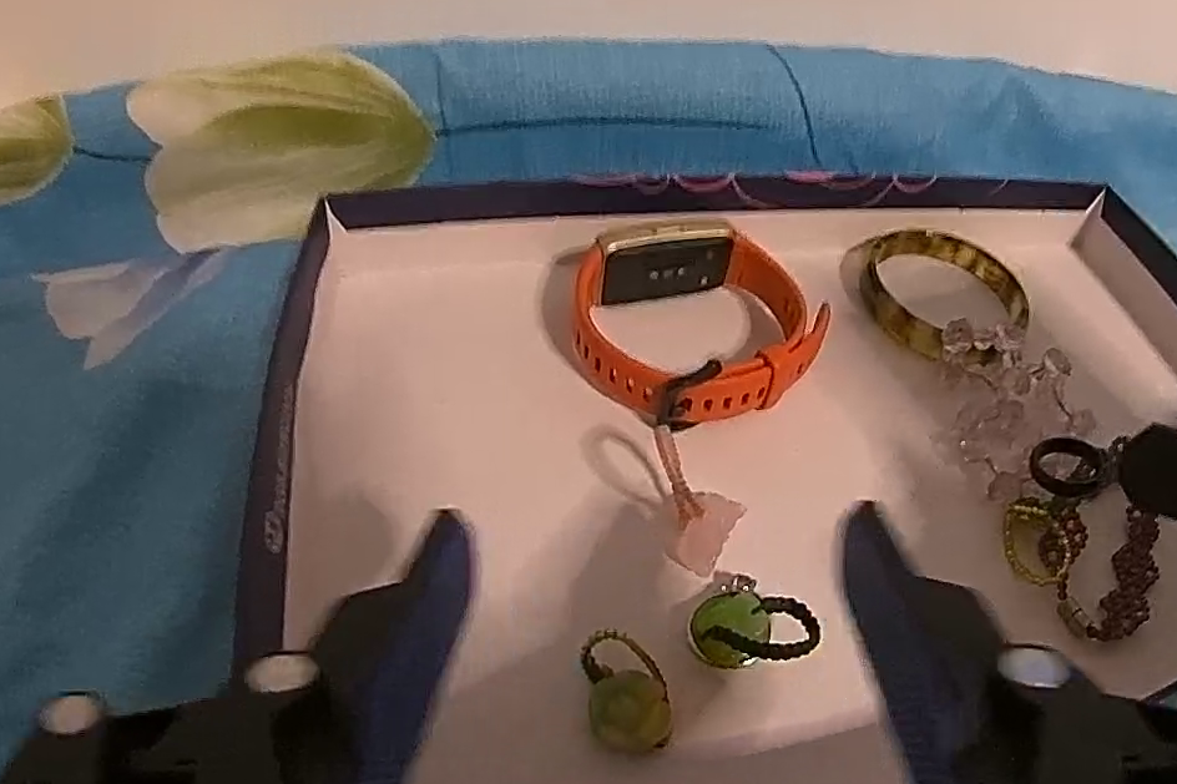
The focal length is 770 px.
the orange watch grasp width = 3 in
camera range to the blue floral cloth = 6 in
